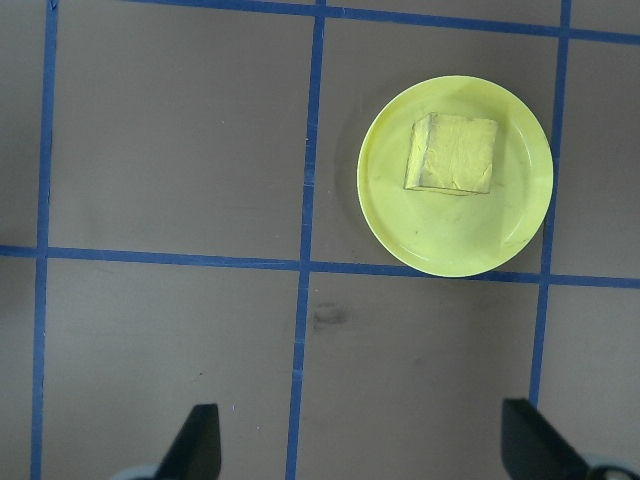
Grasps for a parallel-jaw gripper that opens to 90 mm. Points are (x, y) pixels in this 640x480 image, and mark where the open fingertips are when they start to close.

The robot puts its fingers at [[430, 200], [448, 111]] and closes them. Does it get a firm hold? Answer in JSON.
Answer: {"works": true}

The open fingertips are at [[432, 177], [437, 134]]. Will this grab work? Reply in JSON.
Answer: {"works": false, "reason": "too_narrow"}

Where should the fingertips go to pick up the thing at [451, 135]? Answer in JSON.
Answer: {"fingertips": [[428, 203], [467, 112]]}

